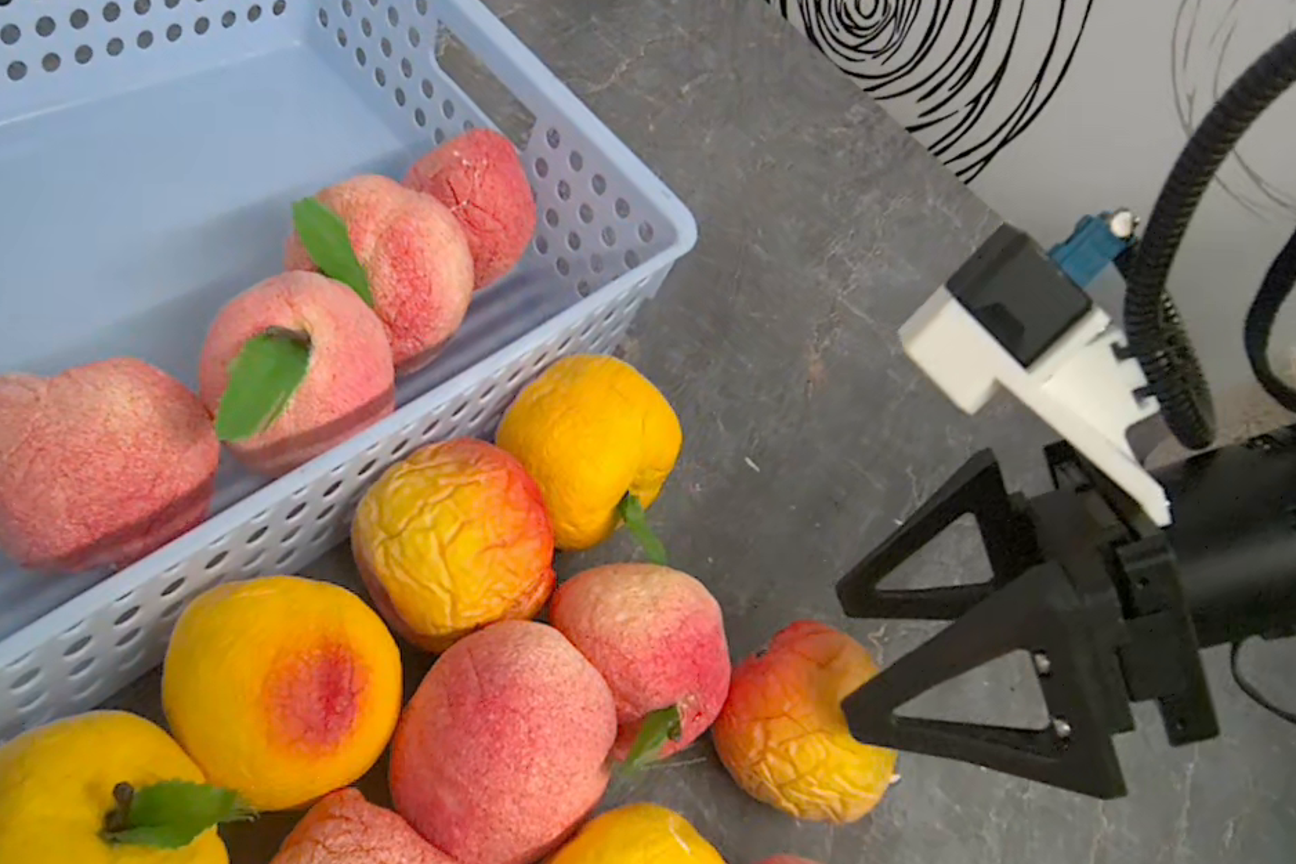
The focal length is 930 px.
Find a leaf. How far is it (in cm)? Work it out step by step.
Position in the image: (265, 376)
Opposite edges: (246, 437), (281, 331)
Size in pixels = sqrt((281 - 246)**2 + (437 - 331)**2) = 112 px
True size ~ 3.4 cm
Depth = focal length * true size / size in pixels = 930 * 3.4 / 112 = 28.2 cm
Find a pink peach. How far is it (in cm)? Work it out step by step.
Position in the image: (504, 722)
Opposite edges: (427, 675), (581, 818)
Size in pixels = sqrt((581 - 427)**2 + (818 - 675)**2) = 210 px
True size ~ 6.2 cm
Depth = focal length * true size / size in pixels = 930 * 6.2 / 210 = 27.5 cm
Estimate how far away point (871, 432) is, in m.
0.496
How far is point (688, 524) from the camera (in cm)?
42.5
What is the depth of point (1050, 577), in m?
0.267
